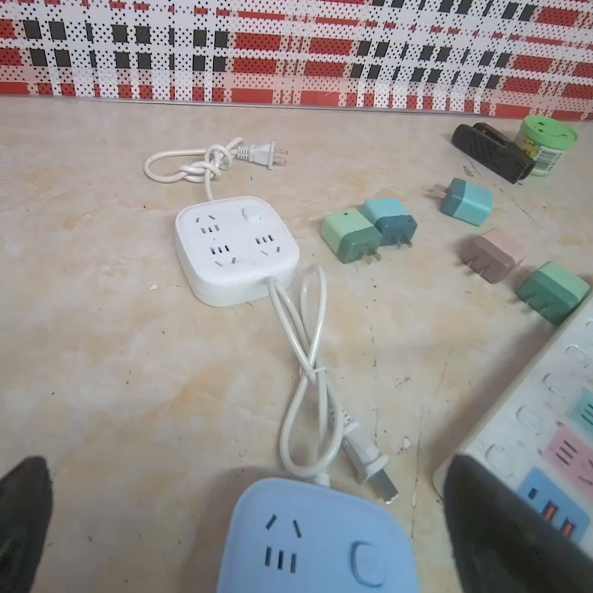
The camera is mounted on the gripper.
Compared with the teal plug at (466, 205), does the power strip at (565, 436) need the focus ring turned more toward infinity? no
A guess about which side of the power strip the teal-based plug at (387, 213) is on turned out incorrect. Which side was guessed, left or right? right
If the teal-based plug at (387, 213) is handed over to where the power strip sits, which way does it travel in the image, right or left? right
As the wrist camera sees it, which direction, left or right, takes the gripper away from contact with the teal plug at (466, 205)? left
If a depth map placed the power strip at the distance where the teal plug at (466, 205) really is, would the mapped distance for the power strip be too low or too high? too high
